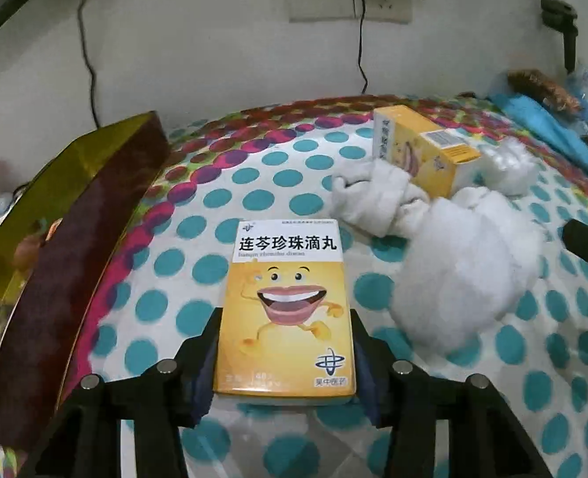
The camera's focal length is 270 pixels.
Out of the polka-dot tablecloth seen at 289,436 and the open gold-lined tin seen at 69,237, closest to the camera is the polka-dot tablecloth.
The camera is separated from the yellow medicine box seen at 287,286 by 11.2 cm.
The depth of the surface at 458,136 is 24.8 cm.
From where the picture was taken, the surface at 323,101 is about 32.9 cm away.
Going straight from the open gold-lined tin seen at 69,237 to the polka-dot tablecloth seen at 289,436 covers 17.7 cm.
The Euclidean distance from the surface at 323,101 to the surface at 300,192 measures 19.7 cm.
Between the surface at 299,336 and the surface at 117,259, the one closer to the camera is the surface at 299,336.
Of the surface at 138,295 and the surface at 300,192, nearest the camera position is the surface at 138,295.
